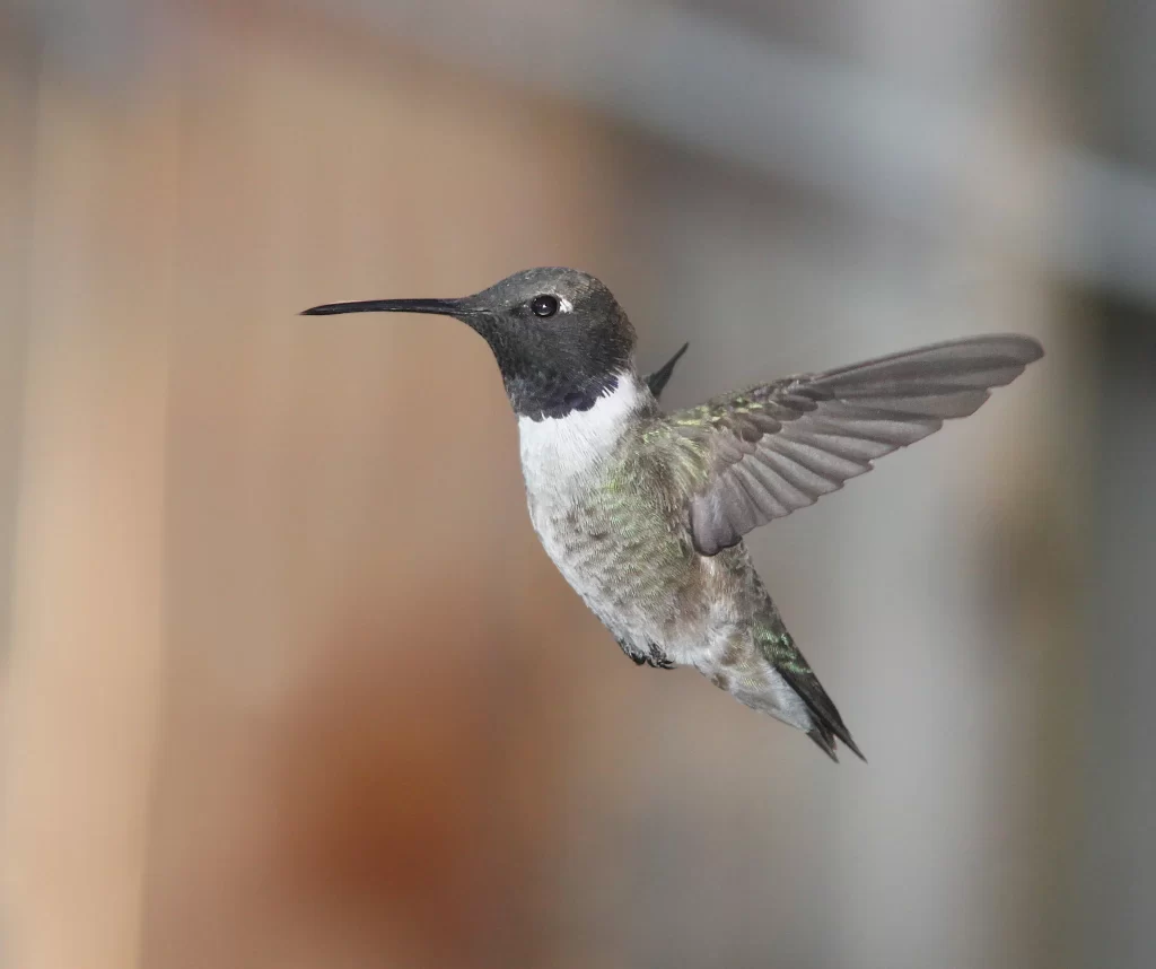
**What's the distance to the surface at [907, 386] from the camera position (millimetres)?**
Looks like 180mm.

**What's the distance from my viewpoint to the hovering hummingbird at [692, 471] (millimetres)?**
205mm from the camera.

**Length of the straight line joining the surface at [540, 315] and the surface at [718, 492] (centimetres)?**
3.2cm or so.

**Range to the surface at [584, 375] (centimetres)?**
It's 19.6cm away.

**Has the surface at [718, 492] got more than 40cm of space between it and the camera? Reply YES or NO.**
NO

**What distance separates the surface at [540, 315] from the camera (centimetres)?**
Roughly 18.8cm.

